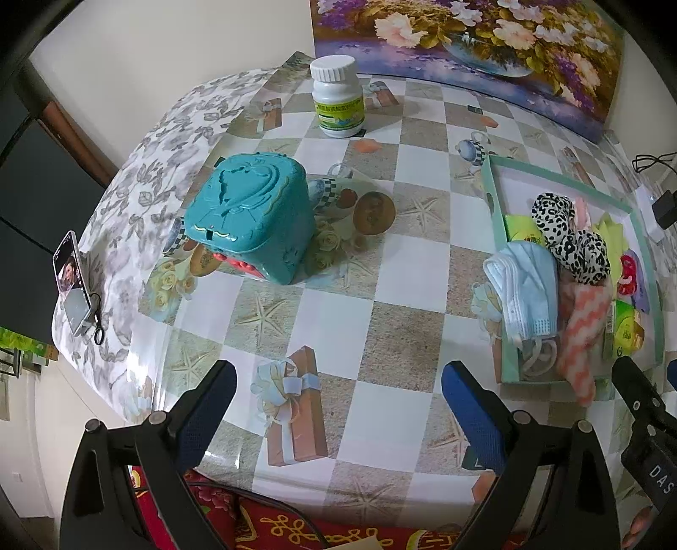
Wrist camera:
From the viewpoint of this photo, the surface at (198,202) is 0.16 m away.
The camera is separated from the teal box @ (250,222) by 0.15 m.
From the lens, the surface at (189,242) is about 0.26 m away.
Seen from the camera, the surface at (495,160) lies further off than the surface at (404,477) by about 0.06 m.
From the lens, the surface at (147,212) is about 0.30 m away.
